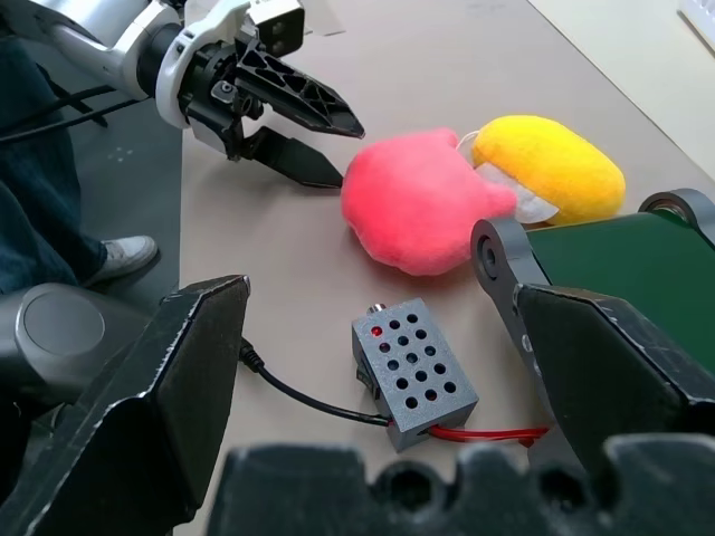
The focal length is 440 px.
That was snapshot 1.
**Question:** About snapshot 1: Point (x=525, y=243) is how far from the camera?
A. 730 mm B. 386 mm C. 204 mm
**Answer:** C.

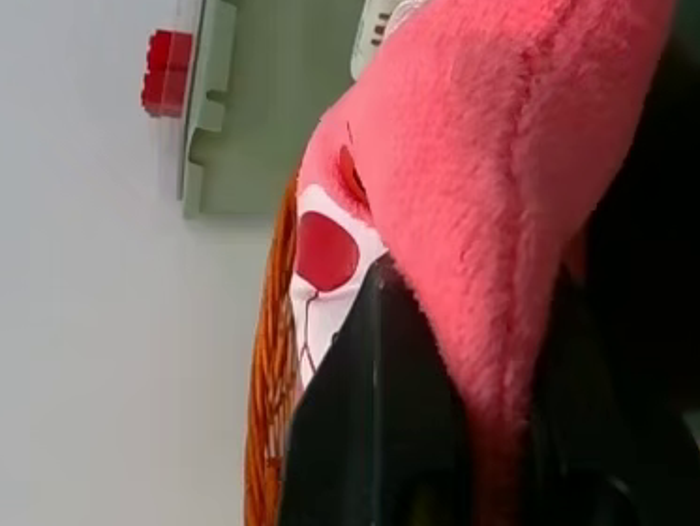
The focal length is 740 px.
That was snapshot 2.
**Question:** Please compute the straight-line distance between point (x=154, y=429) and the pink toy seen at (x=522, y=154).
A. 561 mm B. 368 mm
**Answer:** A.

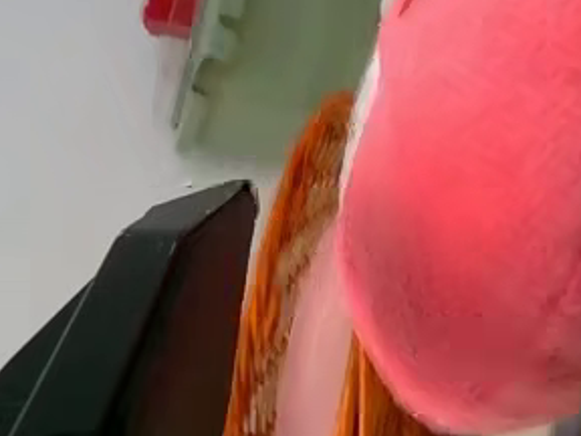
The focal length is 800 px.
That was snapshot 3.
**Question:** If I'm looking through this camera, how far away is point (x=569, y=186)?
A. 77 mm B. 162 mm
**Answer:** A.

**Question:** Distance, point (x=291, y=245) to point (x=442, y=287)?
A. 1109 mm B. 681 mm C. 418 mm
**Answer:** C.

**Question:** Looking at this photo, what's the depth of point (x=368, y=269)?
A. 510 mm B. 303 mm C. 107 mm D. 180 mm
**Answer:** C.

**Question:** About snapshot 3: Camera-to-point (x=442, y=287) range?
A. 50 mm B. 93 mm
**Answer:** B.

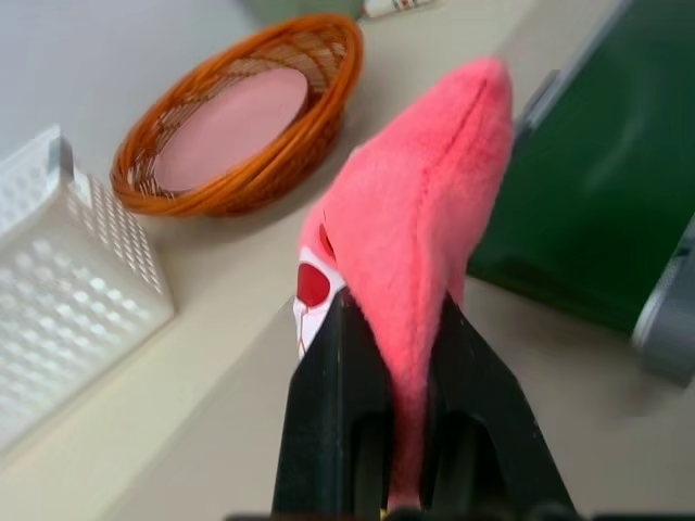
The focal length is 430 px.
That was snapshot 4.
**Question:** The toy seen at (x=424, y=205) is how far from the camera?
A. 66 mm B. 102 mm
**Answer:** A.

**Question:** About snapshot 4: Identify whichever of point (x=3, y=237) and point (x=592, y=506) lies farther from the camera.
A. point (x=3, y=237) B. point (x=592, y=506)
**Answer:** A.

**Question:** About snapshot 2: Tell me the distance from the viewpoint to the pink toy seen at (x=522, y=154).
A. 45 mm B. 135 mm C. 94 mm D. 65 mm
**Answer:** D.

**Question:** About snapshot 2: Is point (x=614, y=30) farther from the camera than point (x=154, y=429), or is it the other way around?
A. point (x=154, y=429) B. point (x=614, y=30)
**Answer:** A.

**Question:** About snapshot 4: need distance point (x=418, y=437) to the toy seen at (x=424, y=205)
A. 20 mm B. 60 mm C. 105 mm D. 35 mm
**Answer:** D.

